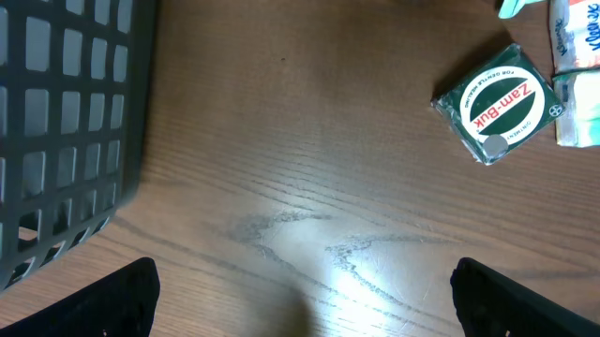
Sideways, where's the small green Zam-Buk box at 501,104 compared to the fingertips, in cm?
14.1 cm right

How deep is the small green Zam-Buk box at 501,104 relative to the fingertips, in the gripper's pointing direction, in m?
0.142 m

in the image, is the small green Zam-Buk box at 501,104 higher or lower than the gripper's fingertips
higher

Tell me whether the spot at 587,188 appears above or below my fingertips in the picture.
above

